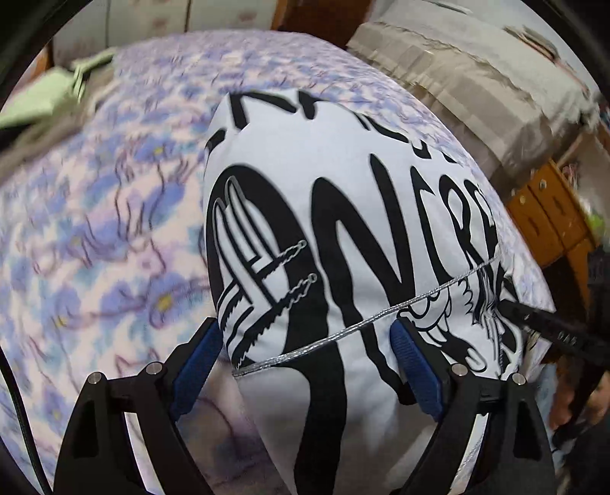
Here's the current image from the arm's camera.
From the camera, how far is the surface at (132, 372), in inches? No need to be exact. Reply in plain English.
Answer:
The distance between the lens and the surface at (132, 372) is 4 in.
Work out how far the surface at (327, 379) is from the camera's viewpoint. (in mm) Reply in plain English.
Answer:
From the viewpoint of this photo, the surface at (327, 379) is 89 mm away.
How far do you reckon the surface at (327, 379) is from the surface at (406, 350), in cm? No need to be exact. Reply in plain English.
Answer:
A string stretched from the surface at (327, 379) to the surface at (406, 350) would measure 4 cm.
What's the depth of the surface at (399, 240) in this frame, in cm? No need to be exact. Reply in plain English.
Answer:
In camera coordinates, the surface at (399, 240) has a depth of 13 cm.
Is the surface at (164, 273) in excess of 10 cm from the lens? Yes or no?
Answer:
yes
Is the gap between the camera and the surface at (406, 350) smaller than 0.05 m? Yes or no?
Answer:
no
